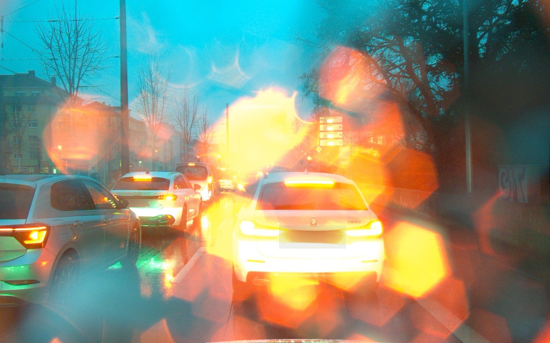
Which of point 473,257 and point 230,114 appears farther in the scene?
point 230,114

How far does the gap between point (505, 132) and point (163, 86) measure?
17.0m

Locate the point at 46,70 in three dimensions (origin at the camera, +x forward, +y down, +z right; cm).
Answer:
(1377, -280, -694)

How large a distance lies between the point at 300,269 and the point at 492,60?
10838mm

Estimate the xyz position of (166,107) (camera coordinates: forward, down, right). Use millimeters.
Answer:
(24616, -3109, -6033)

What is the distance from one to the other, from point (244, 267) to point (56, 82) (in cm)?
1107

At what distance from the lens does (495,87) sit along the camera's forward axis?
13.6 m

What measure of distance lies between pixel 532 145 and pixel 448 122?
2.51 m

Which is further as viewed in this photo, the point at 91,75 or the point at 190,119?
the point at 190,119

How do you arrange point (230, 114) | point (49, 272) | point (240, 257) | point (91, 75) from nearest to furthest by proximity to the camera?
point (49, 272) < point (240, 257) < point (91, 75) < point (230, 114)

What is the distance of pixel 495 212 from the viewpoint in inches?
382

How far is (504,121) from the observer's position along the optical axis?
14231mm

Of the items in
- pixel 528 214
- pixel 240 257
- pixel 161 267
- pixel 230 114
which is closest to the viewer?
pixel 240 257

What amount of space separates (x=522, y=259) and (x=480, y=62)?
874 cm

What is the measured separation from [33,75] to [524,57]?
1237 centimetres

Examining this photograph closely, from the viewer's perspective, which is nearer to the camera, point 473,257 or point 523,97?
point 473,257

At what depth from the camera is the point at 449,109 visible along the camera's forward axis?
570 inches

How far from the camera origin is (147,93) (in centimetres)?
2356

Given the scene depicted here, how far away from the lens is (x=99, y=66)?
1414cm

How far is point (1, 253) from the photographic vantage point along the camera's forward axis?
167 inches

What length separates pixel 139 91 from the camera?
23698 millimetres

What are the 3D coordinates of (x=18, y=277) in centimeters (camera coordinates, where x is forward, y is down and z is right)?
(424, 96, -239)

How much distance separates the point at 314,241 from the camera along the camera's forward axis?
4.96 meters
